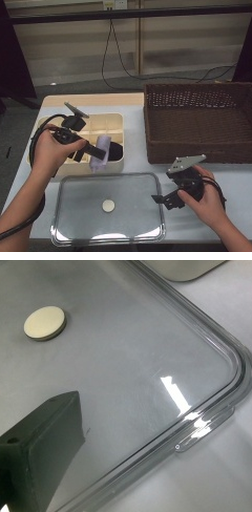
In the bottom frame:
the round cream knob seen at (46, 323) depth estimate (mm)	200
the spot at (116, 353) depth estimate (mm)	171
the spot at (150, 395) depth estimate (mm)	146
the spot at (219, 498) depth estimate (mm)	107
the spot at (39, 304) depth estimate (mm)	223
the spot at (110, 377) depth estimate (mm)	161
